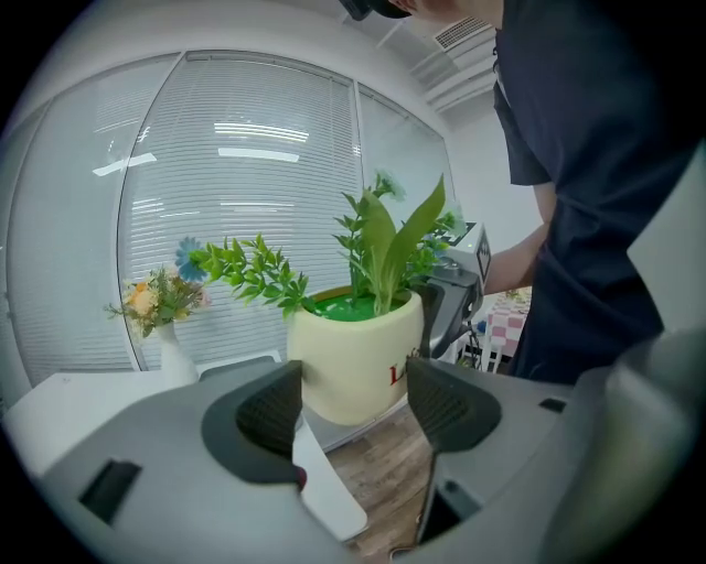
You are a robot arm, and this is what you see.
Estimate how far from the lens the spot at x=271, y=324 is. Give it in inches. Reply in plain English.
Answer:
Seen from the camera, the spot at x=271, y=324 lies at a depth of 22.6 inches.
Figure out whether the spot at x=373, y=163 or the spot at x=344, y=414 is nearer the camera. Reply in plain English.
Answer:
In the depth comparison of the spot at x=344, y=414 and the spot at x=373, y=163, the closer one is the spot at x=344, y=414.
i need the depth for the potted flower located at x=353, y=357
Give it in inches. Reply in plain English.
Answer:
The potted flower located at x=353, y=357 has a depth from the camera of 3.1 inches.
